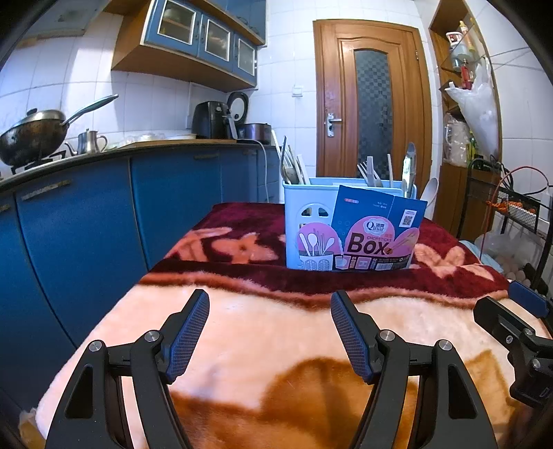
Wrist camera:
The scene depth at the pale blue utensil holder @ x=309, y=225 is 24.0 cm.
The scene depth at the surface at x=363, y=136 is 128.3 cm.
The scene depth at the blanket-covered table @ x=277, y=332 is 17.0 cm.
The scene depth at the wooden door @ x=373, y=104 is 116.3 cm.
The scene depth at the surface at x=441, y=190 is 103.5 cm.
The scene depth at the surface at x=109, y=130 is 75.6 cm.
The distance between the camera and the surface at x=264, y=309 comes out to 19.8 cm.
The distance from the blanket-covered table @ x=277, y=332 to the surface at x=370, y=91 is 162.2 cm.
